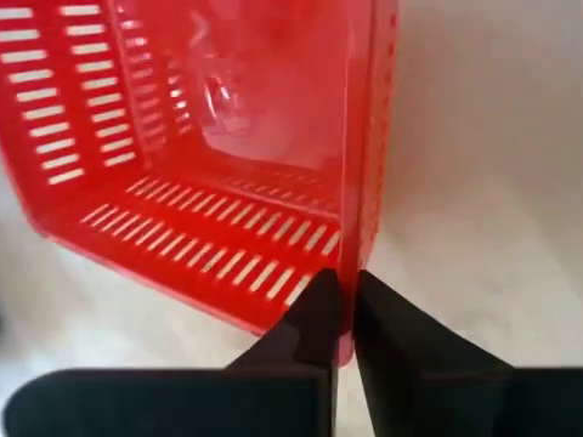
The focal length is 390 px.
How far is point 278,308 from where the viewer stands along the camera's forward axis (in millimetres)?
125

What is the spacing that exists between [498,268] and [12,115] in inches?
7.57

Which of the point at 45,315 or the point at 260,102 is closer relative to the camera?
the point at 260,102

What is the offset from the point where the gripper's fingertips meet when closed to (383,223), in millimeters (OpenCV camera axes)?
(21, -18, 48)

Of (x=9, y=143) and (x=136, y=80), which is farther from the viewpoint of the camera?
(x=136, y=80)

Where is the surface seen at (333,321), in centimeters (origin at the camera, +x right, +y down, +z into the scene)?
(0.8, 2.0, 7.4)

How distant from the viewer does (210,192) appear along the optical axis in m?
0.18

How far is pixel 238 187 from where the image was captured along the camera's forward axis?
17.7cm

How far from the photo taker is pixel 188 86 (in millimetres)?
179

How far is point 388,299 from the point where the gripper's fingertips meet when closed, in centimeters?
2.6

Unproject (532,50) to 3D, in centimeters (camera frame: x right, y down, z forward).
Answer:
(7.7, -5.4, 12.2)

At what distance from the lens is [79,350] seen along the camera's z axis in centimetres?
27.2

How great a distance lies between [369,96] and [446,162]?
0.07m

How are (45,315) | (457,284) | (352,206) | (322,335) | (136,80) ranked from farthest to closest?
(45,315) > (136,80) > (457,284) > (352,206) > (322,335)

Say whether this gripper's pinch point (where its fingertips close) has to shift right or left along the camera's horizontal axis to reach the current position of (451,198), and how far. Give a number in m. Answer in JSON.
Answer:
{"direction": "right", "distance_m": 0.043}

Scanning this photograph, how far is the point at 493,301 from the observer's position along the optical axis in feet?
0.47

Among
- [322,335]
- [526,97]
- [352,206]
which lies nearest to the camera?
[322,335]

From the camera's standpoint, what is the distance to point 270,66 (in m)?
0.16

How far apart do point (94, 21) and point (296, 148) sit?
0.10 m

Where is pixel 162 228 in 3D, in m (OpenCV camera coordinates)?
(-0.052, 0.004, 0.162)

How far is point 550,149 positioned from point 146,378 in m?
0.14

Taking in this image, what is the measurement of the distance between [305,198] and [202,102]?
65 mm

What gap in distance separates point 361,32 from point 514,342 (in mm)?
130

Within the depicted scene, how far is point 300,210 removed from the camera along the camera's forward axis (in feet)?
0.54

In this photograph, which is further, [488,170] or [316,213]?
[316,213]

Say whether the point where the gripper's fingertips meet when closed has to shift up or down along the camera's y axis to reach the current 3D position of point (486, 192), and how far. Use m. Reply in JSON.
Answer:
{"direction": "up", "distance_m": 0.029}

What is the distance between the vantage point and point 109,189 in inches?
7.28
